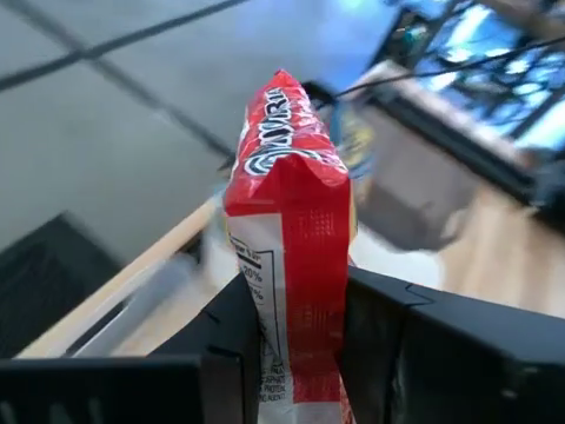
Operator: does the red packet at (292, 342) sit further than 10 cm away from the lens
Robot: Nope.
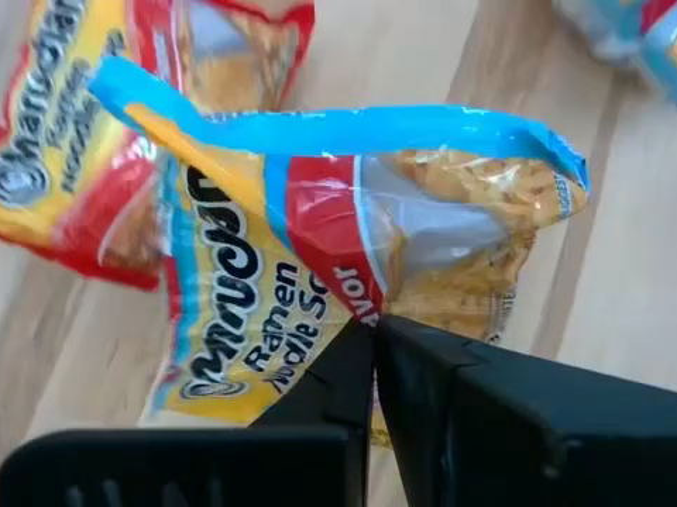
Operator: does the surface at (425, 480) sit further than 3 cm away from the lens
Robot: Yep.
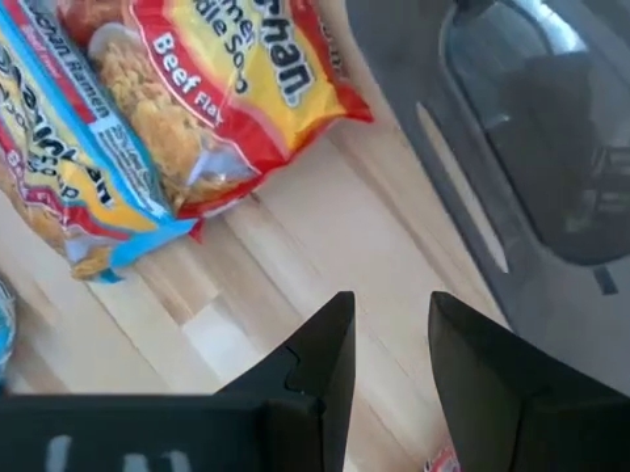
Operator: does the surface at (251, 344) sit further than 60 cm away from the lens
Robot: Nope.
